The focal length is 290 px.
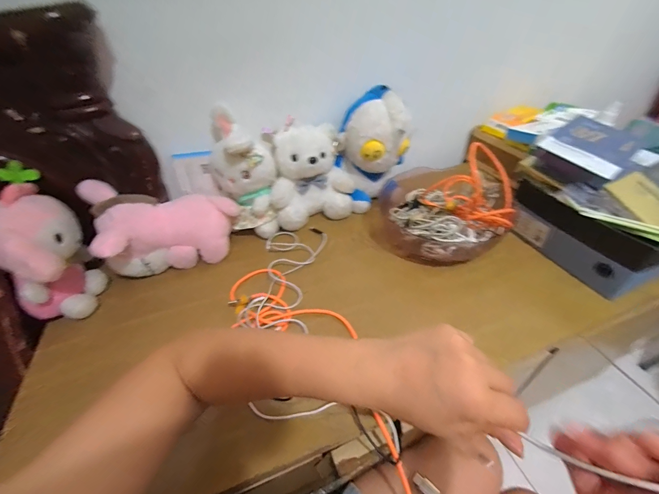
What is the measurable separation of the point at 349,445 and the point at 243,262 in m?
0.37

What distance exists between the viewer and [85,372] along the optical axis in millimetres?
447

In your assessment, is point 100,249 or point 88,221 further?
point 88,221

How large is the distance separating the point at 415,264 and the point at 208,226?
407 mm

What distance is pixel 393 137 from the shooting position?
0.57 m

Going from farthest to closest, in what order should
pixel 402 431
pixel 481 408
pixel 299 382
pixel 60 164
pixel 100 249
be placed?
pixel 60 164
pixel 100 249
pixel 402 431
pixel 299 382
pixel 481 408

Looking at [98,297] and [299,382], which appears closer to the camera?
[299,382]

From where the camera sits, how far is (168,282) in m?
0.56

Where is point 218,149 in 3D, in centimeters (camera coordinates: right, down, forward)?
(-21.3, -18.7, 55.8)

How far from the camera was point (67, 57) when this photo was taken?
38.1cm

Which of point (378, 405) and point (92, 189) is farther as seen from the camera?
point (92, 189)

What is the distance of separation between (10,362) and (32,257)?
18.2cm

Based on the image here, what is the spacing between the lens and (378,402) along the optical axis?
0.22 metres

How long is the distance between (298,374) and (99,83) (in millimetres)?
533

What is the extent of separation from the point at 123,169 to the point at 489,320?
2.215ft

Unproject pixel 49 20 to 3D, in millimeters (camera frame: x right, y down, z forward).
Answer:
(-317, -257, 330)

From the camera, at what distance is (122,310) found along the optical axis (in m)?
0.52

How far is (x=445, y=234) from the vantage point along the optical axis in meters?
0.50

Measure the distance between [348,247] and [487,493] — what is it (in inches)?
17.61

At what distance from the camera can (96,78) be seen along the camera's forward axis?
1.467 feet

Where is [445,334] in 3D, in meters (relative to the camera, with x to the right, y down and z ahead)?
(0.093, 0.070, 0.233)

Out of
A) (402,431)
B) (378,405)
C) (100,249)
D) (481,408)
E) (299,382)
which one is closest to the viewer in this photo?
(481,408)

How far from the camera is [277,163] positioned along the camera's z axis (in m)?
0.59
